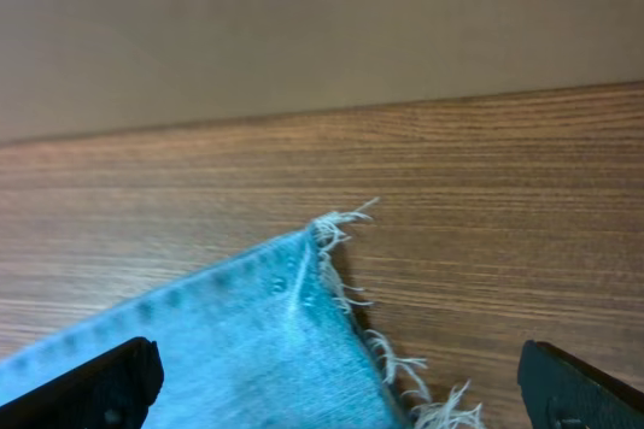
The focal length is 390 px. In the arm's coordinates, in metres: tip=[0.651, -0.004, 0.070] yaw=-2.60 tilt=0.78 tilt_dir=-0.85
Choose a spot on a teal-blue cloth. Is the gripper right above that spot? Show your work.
Teal-blue cloth: pixel (269, 362)
Spot straight below the gripper: (371, 356)
Error right in the image ~ -0.046 m
Error up in the image ~ -0.003 m
Image right, in the arm's axes = (cos(yaw), sin(yaw)) = (cos(-2.60), sin(-2.60)) = (-0.857, -0.516)
Image up, in the arm's axes = (-sin(yaw), cos(yaw)) = (0.516, -0.857)
Move = error right * image right + error up * image up = -0.046 * (-0.857, -0.516) + (-0.003) * (0.516, -0.857) = (0.038, 0.026) m
Target = tip + move = (0.651, -0.004) + (0.038, 0.026) = (0.689, 0.022) m
Length of the move = sqrt(0.038**2 + 0.026**2) = 0.046 m
Lined up (within 0.02 m)? 0.046 >= 0.02, so no
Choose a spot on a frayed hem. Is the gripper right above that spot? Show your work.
Frayed hem: pixel (435, 411)
Spot straight below the gripper: (371, 356)
Error right in the image ~ 0.025 m
Error up in the image ~ -0.021 m
Image right, in the arm's axes = (cos(yaw), sin(yaw)) = (cos(-2.60), sin(-2.60)) = (-0.857, -0.516)
Image up, in the arm's axes = (-sin(yaw), cos(yaw)) = (0.516, -0.857)
Move = error right * image right + error up * image up = 0.025 * (-0.857, -0.516) + (-0.021) * (0.516, -0.857) = (-0.032, 0.005) m
Target = tip + move = (0.651, -0.004) + (-0.032, 0.005) = (0.619, 0.001) m
Length of the move = sqrt((-0.032)**2 + 0.005**2) = 0.032 m
Lined up (within 0.02 m)? 0.032 >= 0.02, so no
